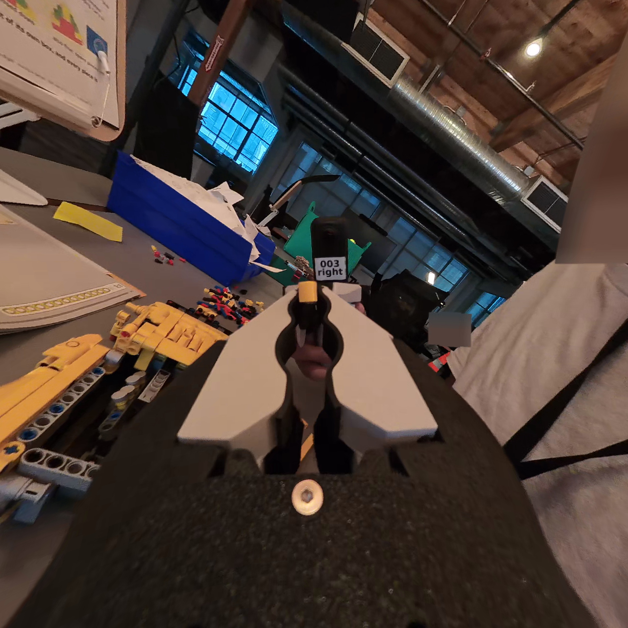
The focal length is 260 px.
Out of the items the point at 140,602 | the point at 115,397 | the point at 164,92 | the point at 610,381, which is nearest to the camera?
the point at 140,602

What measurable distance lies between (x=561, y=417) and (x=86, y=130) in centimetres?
62.5

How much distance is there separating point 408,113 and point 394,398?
403.3cm

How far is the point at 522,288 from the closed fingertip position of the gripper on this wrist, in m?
0.373

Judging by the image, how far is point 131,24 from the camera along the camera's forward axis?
3.535 m

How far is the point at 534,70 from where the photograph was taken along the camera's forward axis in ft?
8.796

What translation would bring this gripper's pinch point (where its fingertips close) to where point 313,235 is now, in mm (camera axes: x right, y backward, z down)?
(-1, -167, -80)

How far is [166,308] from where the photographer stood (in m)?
0.216

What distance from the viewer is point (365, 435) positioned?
0.067 metres

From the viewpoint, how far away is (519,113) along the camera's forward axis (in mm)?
3236

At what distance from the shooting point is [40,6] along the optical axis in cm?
26.7

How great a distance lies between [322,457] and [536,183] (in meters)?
4.169

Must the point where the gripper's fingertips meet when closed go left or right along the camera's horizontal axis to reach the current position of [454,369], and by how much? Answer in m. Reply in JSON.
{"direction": "right", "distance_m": 0.214}

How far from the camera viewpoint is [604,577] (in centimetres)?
17.1

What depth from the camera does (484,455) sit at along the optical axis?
0.198 ft

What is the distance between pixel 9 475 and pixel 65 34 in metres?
0.449

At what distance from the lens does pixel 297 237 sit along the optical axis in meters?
1.465

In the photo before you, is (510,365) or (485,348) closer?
(510,365)

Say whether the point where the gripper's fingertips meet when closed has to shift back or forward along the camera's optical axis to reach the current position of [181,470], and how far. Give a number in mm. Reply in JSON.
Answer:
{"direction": "back", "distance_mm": 95}

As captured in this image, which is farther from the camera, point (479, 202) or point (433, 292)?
point (479, 202)

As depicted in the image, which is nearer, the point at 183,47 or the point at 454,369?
the point at 454,369

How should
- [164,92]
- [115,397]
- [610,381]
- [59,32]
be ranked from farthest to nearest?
[164,92]
[59,32]
[610,381]
[115,397]

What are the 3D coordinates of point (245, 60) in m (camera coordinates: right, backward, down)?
(-1.162, -4.448, -4.287)

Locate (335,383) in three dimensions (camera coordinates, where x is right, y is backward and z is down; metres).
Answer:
(0.006, -0.078, 0.021)

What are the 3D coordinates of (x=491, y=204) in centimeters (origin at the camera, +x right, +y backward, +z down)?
(318.6, -474.0, -196.8)

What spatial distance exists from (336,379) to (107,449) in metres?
0.154

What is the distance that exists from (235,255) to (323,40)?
3.811 m
